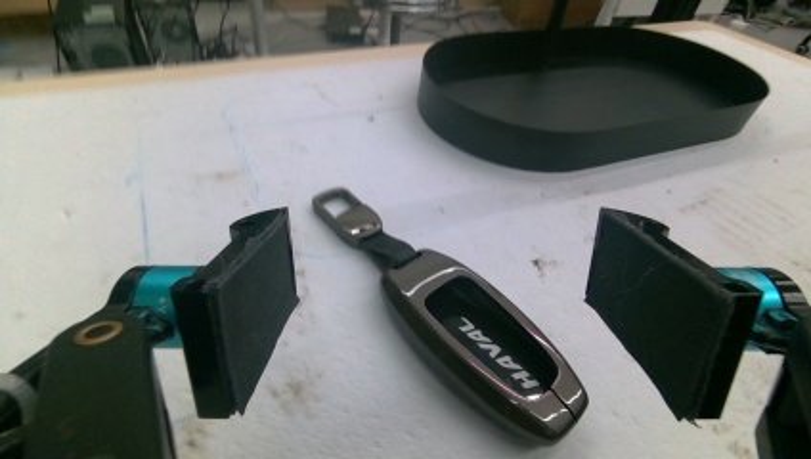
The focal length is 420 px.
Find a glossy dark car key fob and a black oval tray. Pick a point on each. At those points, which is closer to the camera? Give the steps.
Glossy dark car key fob: pixel (460, 320), depth ≈ 16.2 cm
Black oval tray: pixel (630, 92), depth ≈ 37.5 cm
Compare the depths: 16.2 < 37.5
Answer: glossy dark car key fob
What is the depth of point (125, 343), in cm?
5.9
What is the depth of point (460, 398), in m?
0.15
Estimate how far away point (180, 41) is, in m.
1.35
